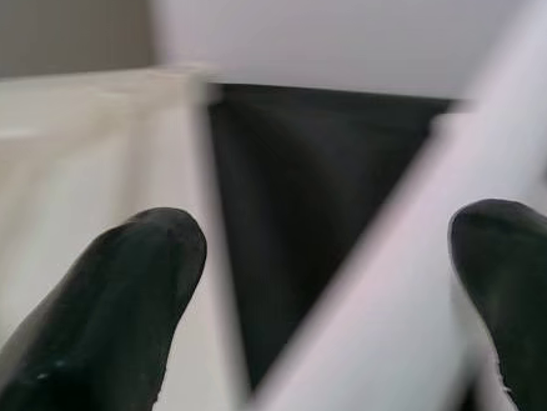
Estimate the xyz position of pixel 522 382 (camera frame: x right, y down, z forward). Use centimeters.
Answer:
(3.7, 2.7, 7.5)

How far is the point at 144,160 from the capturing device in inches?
14.58

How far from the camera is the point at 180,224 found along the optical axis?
94 millimetres

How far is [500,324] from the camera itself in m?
0.08

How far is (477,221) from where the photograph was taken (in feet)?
0.30

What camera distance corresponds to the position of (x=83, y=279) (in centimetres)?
6.9

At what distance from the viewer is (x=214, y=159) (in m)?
0.38

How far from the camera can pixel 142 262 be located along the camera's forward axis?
0.250 ft

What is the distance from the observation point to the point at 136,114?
44.6 centimetres

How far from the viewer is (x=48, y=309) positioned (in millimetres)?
65
